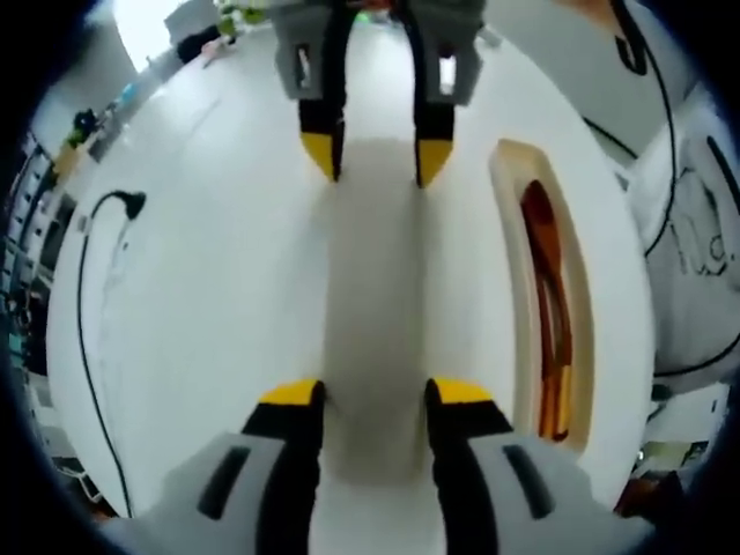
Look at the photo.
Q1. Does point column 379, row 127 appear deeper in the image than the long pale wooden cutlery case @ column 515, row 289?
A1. yep

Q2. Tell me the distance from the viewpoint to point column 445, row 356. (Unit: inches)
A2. 5 in

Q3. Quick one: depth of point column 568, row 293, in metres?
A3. 0.13 m

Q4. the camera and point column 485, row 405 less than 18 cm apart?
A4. yep

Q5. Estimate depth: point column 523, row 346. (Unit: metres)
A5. 0.12 m

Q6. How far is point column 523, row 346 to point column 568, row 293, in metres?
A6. 0.05 m

